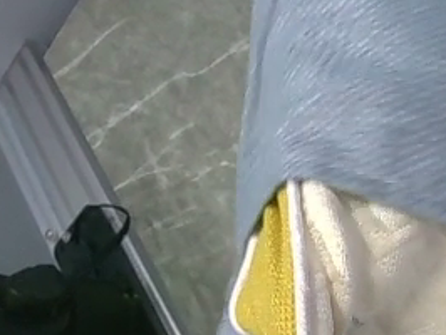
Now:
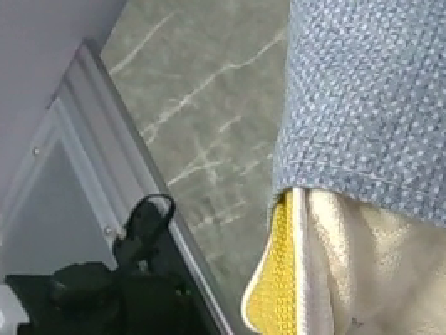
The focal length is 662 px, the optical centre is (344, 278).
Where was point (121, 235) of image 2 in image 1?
[64, 238]
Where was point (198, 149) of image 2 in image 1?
[148, 155]
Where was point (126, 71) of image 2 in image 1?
[72, 75]
